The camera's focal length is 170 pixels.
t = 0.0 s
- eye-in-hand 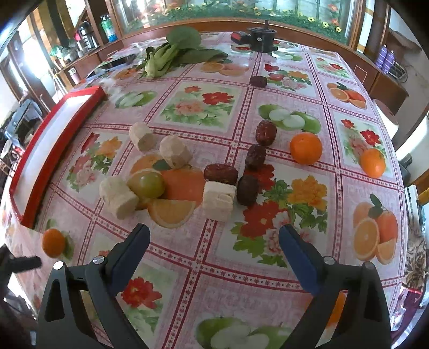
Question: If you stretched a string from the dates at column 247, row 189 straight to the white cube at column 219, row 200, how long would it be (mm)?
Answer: 31 mm

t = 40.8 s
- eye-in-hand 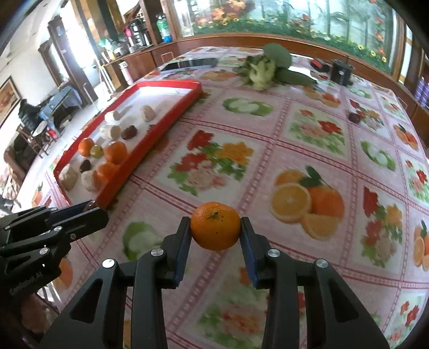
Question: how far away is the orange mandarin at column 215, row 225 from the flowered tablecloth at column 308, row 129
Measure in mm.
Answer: 197 mm

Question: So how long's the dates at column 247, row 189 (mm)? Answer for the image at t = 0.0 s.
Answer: 26 mm

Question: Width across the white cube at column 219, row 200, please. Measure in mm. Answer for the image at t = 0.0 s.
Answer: 22 mm

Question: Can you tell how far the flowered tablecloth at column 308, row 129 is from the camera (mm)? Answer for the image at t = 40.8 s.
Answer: 201 mm

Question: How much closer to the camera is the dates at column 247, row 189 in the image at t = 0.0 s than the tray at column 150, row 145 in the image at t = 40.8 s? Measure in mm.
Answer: 81 mm

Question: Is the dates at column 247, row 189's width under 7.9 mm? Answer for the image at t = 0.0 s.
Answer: no

